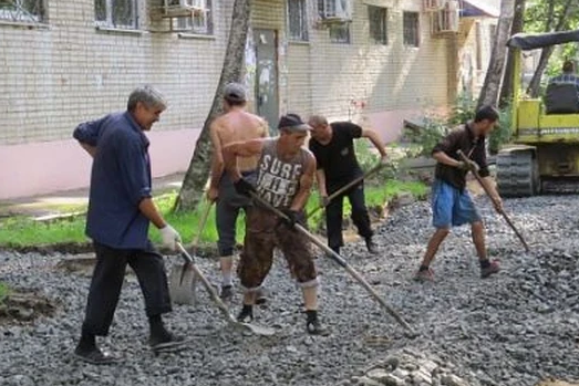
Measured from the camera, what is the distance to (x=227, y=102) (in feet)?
33.2

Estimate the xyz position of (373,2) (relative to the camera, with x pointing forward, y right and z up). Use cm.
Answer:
(2956, 197, 446)

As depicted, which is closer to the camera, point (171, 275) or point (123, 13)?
point (171, 275)

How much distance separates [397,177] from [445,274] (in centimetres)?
896

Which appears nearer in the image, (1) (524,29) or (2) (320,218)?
(2) (320,218)

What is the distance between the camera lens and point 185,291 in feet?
31.4

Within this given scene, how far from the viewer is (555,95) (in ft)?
59.0

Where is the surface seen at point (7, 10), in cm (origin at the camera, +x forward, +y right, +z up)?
(1651, -373, 242)

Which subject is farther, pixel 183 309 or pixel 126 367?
pixel 183 309

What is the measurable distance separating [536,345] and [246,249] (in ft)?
6.71

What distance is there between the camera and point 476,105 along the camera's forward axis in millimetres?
25383

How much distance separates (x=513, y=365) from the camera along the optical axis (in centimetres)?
785

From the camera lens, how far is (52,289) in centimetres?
1032

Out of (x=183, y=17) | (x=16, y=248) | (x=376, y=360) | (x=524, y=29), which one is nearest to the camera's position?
(x=376, y=360)

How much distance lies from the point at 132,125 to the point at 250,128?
228 cm

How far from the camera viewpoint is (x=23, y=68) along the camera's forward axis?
55.2 ft

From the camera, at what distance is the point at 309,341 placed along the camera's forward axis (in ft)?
27.2

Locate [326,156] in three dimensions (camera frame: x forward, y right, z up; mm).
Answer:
(11945, 344, 346)

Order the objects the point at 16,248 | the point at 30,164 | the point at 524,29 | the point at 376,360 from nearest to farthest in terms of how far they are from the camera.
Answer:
the point at 376,360
the point at 16,248
the point at 30,164
the point at 524,29

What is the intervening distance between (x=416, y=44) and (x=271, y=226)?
24.9 m

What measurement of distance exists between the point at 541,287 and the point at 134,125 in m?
4.19

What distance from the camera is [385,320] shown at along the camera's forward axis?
912cm

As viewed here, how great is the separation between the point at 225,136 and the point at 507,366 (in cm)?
315
